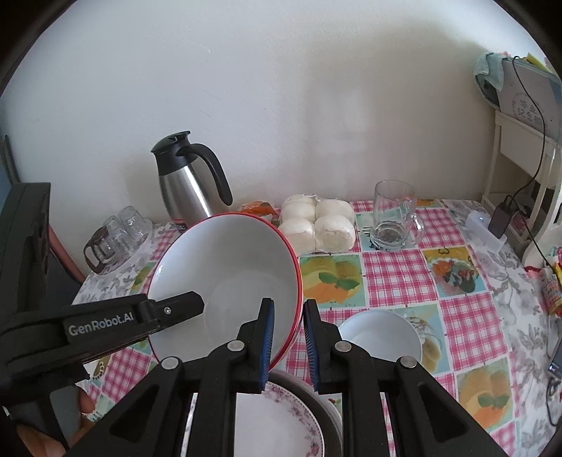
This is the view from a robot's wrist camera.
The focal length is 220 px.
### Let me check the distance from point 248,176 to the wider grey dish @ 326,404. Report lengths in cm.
~52.5 centimetres

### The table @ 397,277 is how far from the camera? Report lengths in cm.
~33.2 centimetres

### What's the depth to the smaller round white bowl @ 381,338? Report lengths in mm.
~242 millimetres

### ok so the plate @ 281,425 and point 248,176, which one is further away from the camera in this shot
point 248,176

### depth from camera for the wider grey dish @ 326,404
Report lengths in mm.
~183 millimetres

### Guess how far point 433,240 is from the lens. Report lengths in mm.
~372 millimetres

